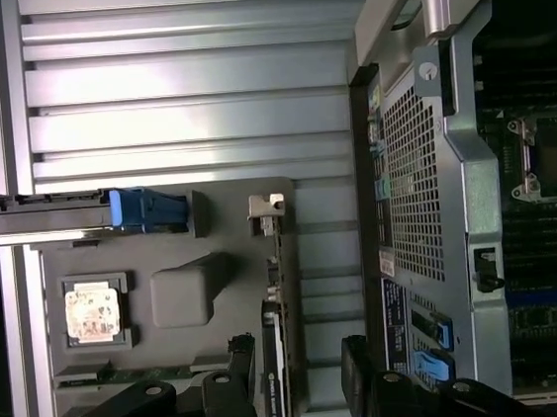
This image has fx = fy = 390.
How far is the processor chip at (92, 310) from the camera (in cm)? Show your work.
Physical span ≈ 4.8 cm
Endpoints: (90, 284), (95, 342)
Apparent span = √((95 − 90)² + (342 − 284)²) = 58 px
Distance = focal length × physical span ÷ apparent span = 390 × 4.8 ÷ 58 = 32.3 cm
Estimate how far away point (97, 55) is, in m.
0.337
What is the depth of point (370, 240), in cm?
32.5
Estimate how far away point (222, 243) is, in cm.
33.7
